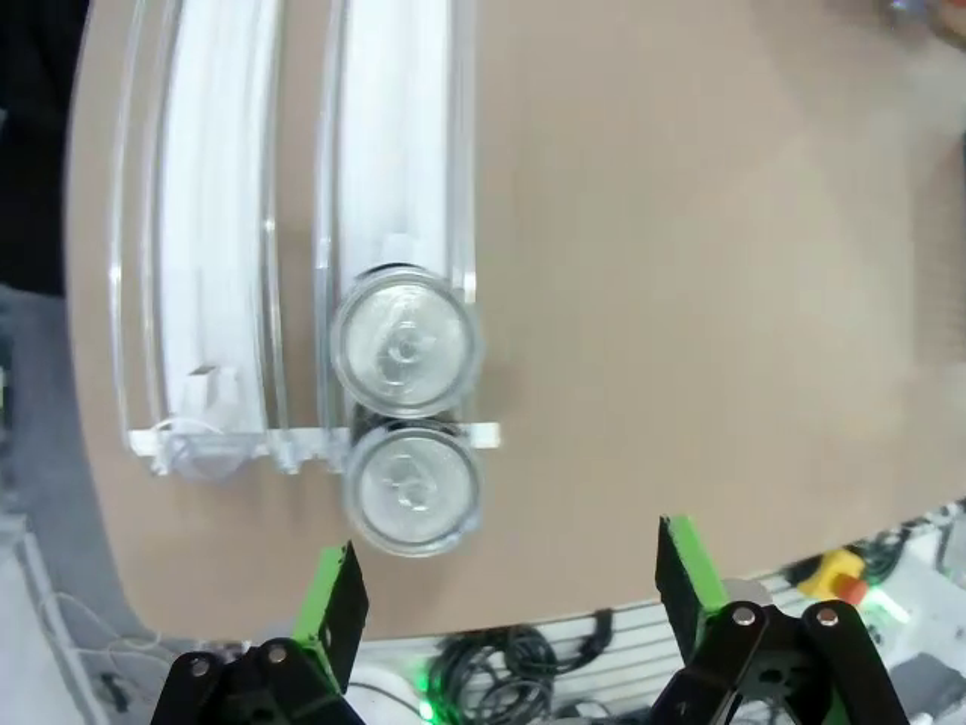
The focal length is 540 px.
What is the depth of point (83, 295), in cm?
28.6
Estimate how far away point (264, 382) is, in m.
0.322
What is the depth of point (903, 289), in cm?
42.7
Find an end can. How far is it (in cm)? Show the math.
Location: (411, 484)
Opposite edges: (343, 491), (479, 491)
Size in pixels = 479 - 343 = 136 px
True size: about 5.3 cm
Depth = focal length * true size / size in pixels = 540 * 5.3 / 136 = 21.0 cm
